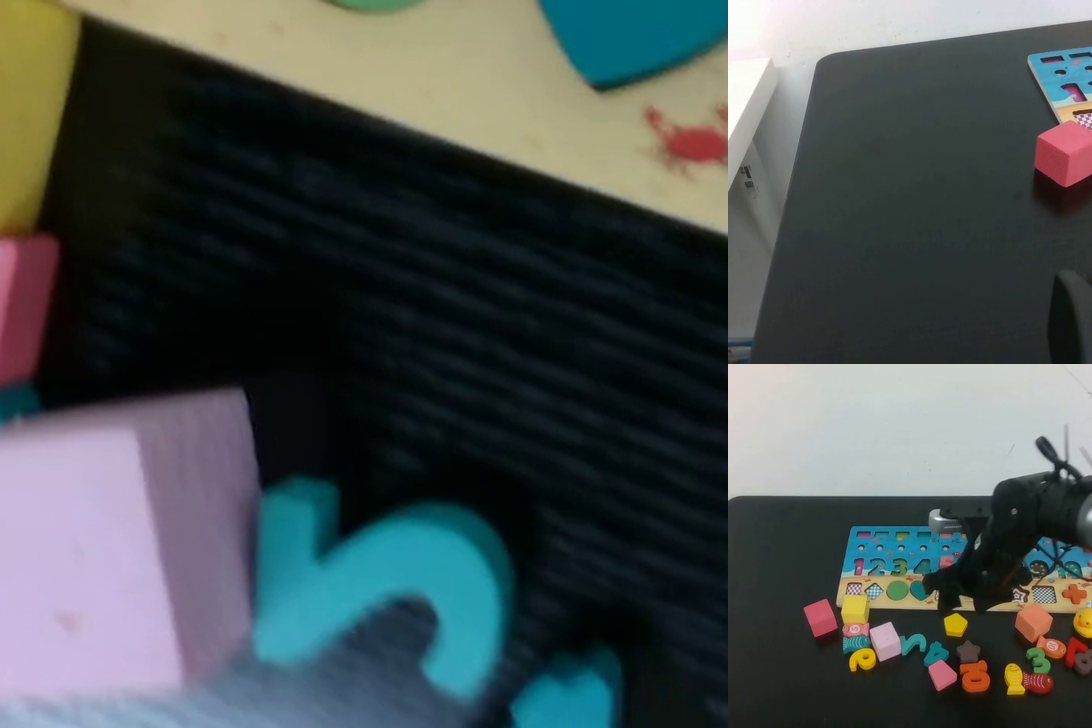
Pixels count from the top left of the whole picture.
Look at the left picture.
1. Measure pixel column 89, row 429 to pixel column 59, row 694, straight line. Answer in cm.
~3.3 cm
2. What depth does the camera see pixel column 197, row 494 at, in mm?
~152 mm
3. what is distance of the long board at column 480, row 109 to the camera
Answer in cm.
~14.3 cm
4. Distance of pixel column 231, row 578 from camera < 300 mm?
Yes
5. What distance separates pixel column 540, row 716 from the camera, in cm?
~15.3 cm
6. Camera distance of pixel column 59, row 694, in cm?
~14.8 cm
